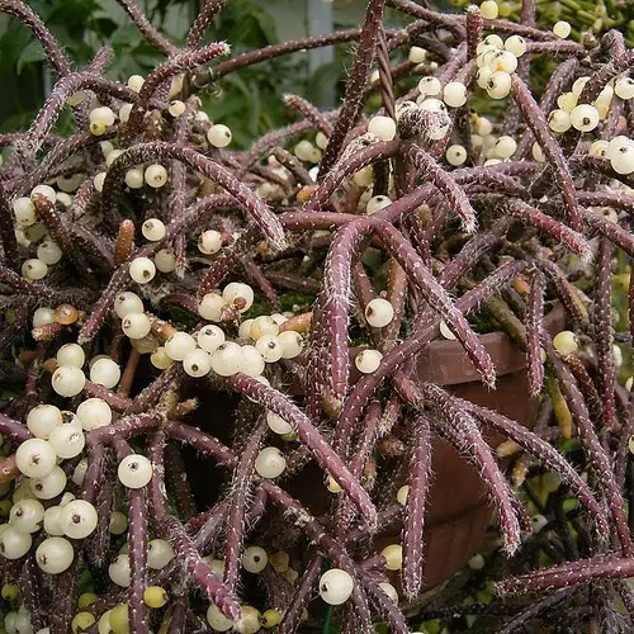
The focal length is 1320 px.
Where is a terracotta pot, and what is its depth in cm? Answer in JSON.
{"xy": [449, 467], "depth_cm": 38.1}
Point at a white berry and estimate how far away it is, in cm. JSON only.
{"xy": [36, 458], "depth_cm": 31.0}
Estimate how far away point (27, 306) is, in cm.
36.8
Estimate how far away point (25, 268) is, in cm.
37.1
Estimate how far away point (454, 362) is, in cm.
36.3
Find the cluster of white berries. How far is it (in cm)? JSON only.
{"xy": [211, 335], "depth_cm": 33.2}
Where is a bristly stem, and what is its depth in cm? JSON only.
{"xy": [605, 332], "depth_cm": 37.3}
